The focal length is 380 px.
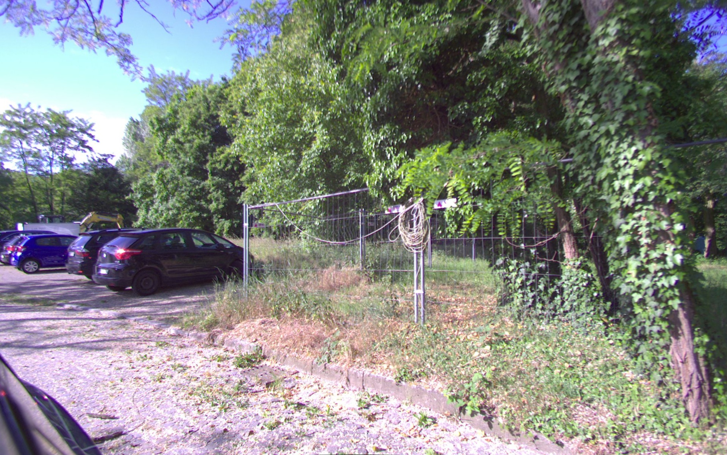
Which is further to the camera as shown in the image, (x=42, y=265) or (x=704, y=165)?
(x=42, y=265)

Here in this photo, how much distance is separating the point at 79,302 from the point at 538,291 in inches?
402

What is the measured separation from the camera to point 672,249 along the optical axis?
2174mm

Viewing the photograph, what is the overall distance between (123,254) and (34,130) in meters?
48.1

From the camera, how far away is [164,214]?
32.3 m

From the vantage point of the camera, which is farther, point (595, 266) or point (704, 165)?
point (595, 266)

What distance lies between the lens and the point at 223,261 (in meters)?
11.2

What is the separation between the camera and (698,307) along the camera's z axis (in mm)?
6594

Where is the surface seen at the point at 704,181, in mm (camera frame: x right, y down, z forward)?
(1886, -236, 2053)

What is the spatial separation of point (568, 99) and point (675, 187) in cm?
108

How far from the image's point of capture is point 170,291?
9793mm

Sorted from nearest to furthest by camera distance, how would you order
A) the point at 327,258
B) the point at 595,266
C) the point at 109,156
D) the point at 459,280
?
the point at 595,266
the point at 459,280
the point at 327,258
the point at 109,156

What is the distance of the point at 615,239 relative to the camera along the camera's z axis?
295 cm

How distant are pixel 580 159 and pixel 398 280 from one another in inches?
286

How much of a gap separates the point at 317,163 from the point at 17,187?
45309mm

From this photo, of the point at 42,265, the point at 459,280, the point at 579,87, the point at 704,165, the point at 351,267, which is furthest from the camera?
the point at 42,265

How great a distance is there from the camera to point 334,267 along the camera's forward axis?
335 inches

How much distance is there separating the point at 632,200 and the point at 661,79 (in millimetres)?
766

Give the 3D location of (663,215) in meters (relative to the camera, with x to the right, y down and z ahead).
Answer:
(1.74, -0.06, 2.15)

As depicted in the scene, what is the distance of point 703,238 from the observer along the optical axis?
6.86ft

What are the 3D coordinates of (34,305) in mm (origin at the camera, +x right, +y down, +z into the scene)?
(-6906, 1650, 8066)

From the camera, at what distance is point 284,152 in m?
17.4
